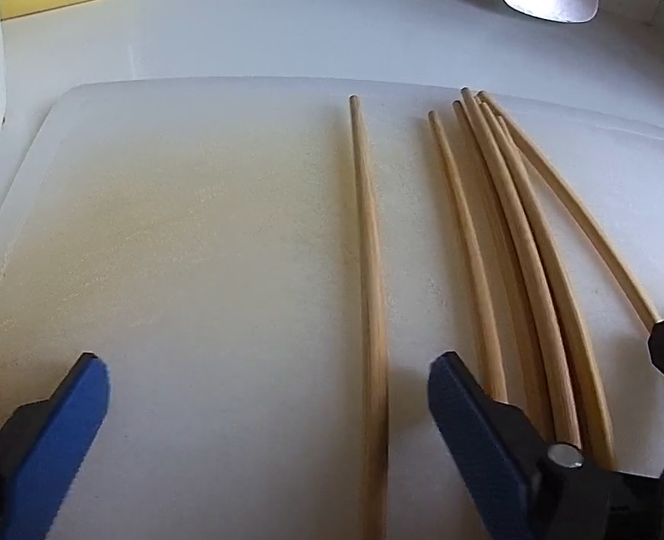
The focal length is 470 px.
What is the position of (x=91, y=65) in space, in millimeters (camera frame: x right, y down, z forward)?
(-128, -111, 211)

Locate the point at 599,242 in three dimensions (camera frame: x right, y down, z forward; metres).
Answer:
(0.107, -0.009, 0.163)

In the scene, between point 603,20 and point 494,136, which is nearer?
point 494,136

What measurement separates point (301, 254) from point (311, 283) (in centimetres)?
1.1

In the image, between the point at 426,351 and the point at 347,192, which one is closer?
the point at 426,351

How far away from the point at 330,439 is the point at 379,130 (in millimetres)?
122

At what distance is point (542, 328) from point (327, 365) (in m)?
0.066

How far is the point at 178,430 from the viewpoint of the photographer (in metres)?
0.112

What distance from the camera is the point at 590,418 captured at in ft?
0.377

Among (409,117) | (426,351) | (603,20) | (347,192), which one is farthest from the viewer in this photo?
(603,20)

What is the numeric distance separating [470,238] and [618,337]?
0.066 metres

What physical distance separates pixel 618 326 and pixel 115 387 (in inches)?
6.49

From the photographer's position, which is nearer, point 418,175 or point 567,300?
point 567,300

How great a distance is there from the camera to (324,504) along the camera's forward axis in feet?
0.348

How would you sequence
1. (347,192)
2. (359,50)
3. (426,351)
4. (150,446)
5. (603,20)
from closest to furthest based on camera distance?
(150,446), (426,351), (347,192), (359,50), (603,20)

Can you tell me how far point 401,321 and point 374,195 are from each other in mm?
49

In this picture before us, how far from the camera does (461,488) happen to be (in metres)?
0.111

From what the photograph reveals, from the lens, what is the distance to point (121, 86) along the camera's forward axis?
0.187 metres

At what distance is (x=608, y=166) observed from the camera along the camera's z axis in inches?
7.65

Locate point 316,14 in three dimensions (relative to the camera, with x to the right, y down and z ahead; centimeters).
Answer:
(-0.6, -15.8, 26.0)

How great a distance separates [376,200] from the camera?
0.161m

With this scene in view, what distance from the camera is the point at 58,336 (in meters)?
0.120

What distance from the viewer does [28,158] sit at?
0.518 ft
